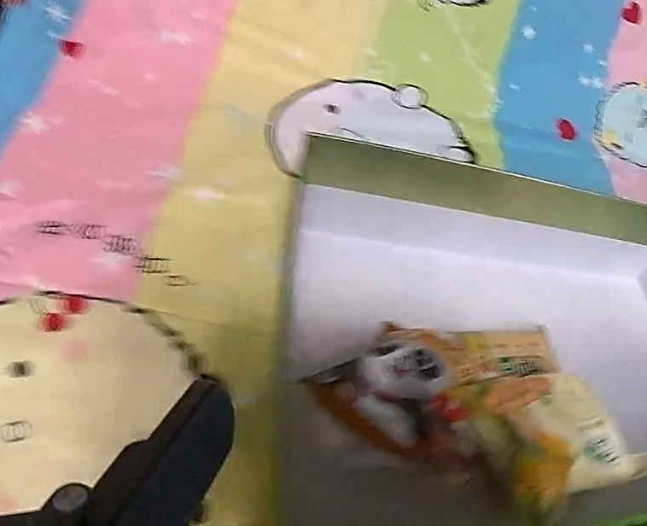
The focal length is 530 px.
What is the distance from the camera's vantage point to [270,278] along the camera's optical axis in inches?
11.49

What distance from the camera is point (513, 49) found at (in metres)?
0.44

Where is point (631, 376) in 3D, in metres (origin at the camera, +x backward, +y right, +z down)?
(-0.290, 0.194, 0.077)

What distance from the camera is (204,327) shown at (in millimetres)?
263

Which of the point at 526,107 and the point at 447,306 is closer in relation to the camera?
the point at 447,306

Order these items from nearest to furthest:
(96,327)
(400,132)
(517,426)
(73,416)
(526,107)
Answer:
(517,426)
(73,416)
(96,327)
(400,132)
(526,107)

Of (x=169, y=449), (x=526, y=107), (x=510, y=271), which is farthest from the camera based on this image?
(x=526, y=107)

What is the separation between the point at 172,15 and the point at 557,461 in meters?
0.40

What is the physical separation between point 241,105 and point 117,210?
0.446 ft

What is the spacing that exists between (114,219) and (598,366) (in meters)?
0.31

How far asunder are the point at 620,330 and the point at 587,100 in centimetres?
26.5

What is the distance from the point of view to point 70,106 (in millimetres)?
331

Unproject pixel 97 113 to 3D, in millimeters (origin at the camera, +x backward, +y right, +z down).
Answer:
(-335, -164, -99)

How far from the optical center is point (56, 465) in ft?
0.65

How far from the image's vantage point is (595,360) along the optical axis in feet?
0.96

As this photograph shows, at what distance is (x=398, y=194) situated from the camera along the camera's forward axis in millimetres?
296

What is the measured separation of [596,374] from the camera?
0.29 metres

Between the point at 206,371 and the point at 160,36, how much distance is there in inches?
10.59

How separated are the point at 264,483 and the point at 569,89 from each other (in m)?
0.45

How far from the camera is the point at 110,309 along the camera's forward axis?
25.3 centimetres

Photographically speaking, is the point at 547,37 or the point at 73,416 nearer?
the point at 73,416

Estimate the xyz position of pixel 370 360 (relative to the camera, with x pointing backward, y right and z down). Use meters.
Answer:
(-0.205, 0.018, 0.039)

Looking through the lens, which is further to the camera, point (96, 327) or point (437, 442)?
point (96, 327)
